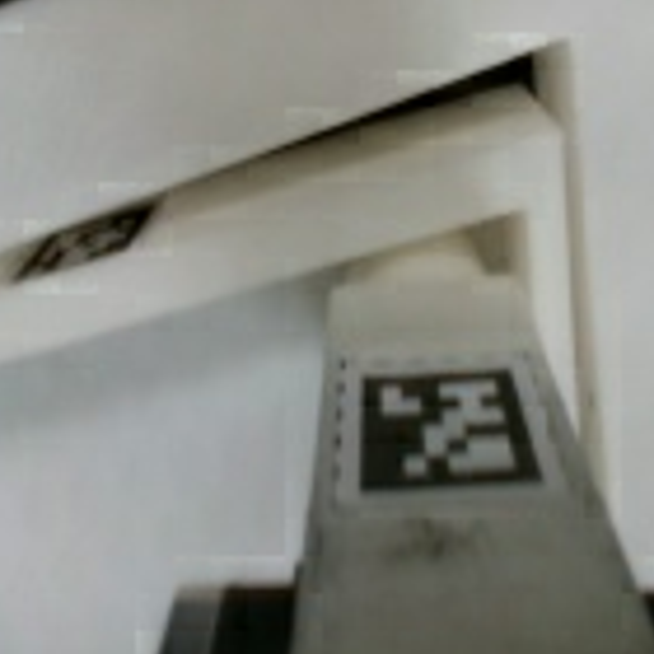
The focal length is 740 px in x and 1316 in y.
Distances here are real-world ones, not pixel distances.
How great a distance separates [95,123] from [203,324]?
0.128 ft

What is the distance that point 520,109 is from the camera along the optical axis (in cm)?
12.5

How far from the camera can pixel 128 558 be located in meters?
0.162

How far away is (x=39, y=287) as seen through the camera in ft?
0.409

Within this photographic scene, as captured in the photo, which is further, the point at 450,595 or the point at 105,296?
the point at 105,296

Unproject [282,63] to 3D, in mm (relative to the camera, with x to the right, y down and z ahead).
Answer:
(-7, -24, 118)

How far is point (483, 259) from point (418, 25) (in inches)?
0.97

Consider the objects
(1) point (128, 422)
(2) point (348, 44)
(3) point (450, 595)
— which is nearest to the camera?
(3) point (450, 595)

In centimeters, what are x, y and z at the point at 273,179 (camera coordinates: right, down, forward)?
(-0.9, -1.4, 12.5)

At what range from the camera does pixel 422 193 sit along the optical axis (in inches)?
4.70

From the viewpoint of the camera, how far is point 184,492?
16.0cm

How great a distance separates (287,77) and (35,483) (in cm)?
7.8

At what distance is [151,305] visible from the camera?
125mm

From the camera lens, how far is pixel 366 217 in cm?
12.0

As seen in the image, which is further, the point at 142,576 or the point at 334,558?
the point at 142,576

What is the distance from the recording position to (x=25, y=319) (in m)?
0.126

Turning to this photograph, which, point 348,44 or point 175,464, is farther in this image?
point 175,464

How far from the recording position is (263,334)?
0.502 ft

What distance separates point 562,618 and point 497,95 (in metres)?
0.080

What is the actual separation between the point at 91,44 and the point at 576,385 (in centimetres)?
8.6

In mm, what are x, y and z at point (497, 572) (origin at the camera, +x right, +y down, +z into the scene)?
(15, 12, 65)

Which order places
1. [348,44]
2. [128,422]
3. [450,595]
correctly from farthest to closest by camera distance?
1. [128,422]
2. [348,44]
3. [450,595]

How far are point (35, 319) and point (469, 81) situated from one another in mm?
77
